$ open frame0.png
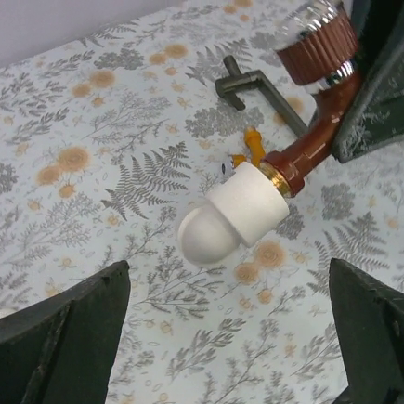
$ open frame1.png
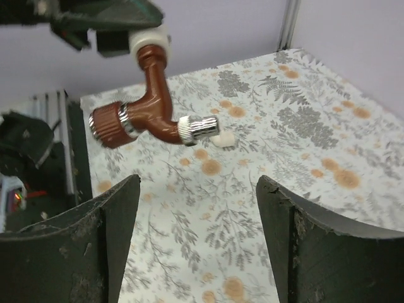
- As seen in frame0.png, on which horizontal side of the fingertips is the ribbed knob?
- right
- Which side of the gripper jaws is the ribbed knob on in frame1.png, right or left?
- left
